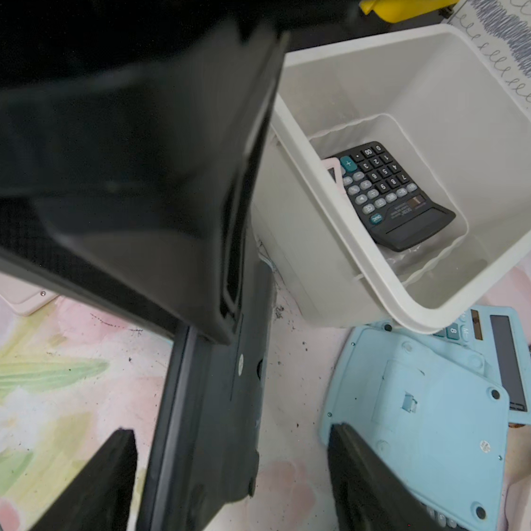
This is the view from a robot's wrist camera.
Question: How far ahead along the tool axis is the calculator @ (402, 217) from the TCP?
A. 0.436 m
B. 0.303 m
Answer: B

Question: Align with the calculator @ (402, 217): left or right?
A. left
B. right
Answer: B

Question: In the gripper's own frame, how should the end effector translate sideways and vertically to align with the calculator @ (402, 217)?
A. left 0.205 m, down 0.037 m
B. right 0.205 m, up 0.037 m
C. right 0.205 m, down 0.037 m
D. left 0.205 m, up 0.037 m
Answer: C

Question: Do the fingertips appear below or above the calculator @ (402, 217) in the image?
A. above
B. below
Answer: B

